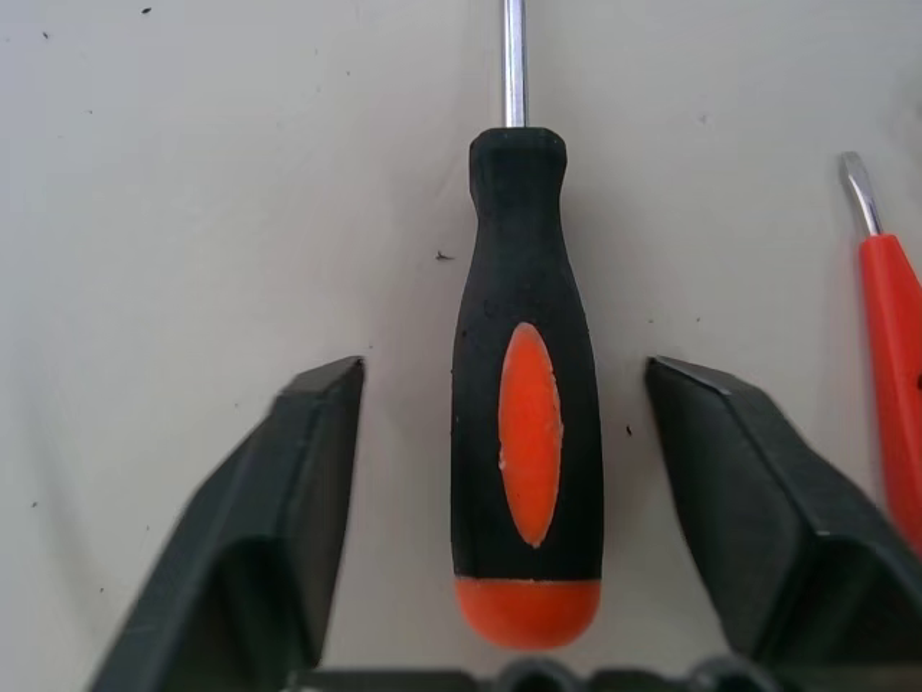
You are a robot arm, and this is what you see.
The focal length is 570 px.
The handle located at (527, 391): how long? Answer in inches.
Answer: around 3.2 in
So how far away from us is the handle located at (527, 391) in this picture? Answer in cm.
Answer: around 8.1 cm
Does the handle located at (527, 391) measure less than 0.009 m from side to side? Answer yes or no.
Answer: no
